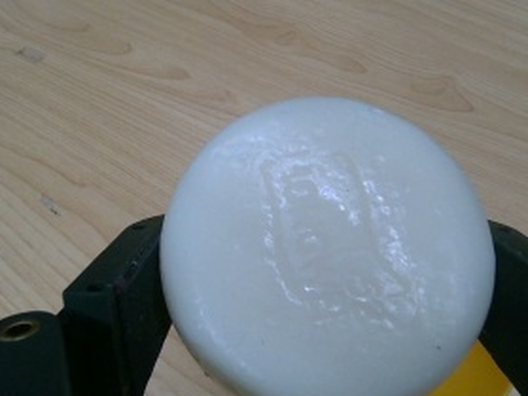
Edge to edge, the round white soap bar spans 6.0 cm.
